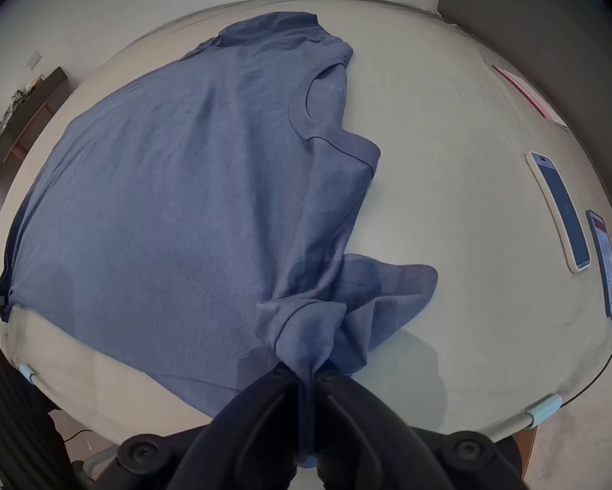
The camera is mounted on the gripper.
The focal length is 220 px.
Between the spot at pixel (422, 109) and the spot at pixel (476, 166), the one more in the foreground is the spot at pixel (476, 166).
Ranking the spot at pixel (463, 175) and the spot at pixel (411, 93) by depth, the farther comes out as the spot at pixel (411, 93).
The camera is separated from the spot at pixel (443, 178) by 15.9 centimetres.
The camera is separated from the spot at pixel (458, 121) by 18.8 centimetres.
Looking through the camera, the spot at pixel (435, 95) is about 20.8 centimetres away.
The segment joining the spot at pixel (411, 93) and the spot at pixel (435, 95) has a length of 3.8 centimetres.
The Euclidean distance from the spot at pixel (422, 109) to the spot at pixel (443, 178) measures 9.9 centimetres.
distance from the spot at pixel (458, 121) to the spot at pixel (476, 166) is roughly 7.0 centimetres
